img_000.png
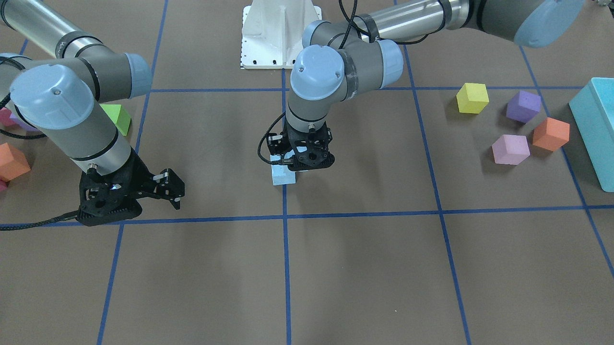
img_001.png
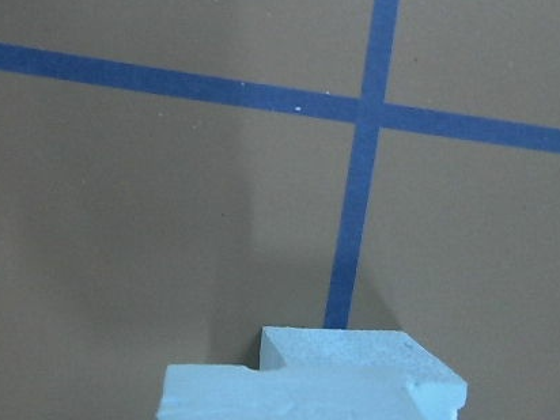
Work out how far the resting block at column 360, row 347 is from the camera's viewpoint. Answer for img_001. 23.6 centimetres
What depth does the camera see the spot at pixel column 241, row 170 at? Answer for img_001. 24.7 centimetres
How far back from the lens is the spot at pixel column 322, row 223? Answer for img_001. 25.4 centimetres
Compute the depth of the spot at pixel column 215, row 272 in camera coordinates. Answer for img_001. 25.0 centimetres
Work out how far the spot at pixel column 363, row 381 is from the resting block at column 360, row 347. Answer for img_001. 9.0 centimetres
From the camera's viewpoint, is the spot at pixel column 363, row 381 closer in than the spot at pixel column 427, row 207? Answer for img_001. Yep
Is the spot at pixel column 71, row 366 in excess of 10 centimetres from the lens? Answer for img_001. Yep
